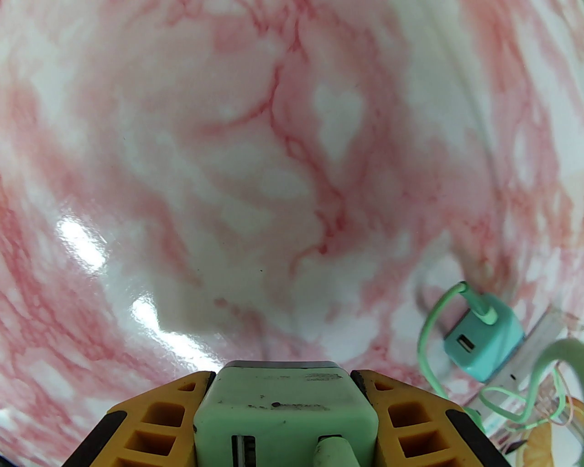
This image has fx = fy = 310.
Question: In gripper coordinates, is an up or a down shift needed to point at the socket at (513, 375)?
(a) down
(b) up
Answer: (a) down

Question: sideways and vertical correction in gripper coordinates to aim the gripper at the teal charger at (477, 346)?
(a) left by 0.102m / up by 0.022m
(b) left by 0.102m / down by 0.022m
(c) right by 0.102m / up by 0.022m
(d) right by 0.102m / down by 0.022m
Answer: (d) right by 0.102m / down by 0.022m

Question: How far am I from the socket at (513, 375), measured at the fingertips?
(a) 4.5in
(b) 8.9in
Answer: (b) 8.9in

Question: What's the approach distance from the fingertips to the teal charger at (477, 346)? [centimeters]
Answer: 1.8cm

